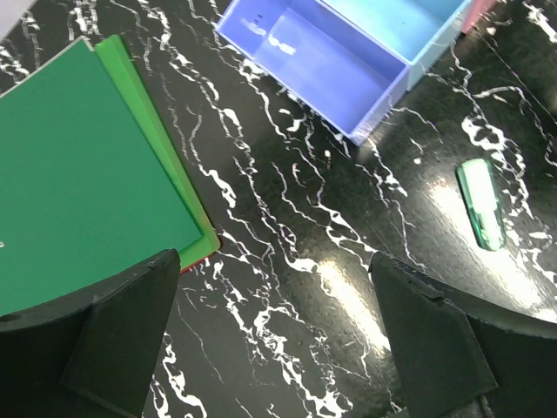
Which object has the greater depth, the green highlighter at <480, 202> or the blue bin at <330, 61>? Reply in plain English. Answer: I think the blue bin.
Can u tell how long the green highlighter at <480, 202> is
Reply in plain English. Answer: Probably 86 millimetres.
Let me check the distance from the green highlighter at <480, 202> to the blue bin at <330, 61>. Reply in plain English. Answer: My estimate is 204 millimetres.
